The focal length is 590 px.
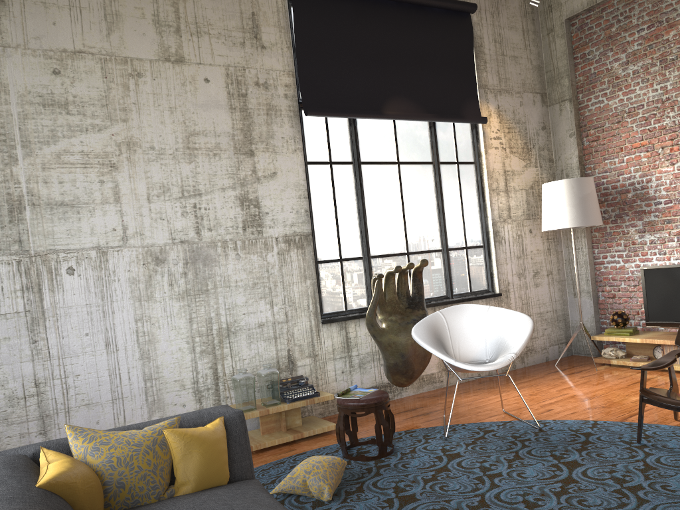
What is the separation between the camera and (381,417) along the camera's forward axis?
14.8 feet

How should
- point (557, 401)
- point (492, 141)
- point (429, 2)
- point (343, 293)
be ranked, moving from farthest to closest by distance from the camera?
1. point (492, 141)
2. point (429, 2)
3. point (343, 293)
4. point (557, 401)

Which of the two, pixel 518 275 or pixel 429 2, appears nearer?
pixel 429 2

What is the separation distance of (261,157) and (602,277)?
4.65 meters

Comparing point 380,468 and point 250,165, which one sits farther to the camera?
point 250,165

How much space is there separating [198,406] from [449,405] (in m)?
2.45

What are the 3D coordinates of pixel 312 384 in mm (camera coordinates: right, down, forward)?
(-277, 1107, 5914)

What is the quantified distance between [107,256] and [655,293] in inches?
226

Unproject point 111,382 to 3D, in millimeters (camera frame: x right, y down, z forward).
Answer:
(-1927, 911, 4959)

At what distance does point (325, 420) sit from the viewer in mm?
5494

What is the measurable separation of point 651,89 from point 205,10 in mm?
5011

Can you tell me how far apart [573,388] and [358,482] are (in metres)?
3.04

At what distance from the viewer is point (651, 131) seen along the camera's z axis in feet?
22.3

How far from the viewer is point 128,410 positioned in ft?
16.5

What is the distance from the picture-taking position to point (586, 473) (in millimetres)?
3789

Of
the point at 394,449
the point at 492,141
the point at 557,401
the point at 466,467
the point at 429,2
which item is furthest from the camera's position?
the point at 492,141

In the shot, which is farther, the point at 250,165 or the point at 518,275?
the point at 518,275

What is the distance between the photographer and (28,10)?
15.6 ft

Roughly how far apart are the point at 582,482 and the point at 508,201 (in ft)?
14.4

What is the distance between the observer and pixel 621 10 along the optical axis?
699 centimetres

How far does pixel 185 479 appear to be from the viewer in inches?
102

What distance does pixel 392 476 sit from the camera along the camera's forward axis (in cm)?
410

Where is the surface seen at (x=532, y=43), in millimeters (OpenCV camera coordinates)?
(2535, -3039, 7760)
